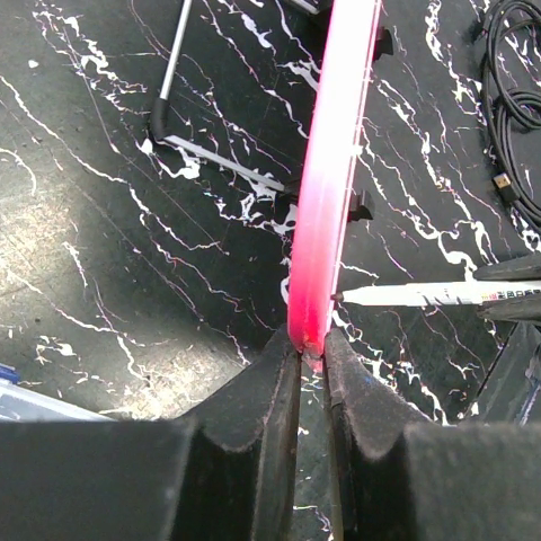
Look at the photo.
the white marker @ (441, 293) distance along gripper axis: 1.9 inches
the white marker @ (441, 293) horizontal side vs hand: right
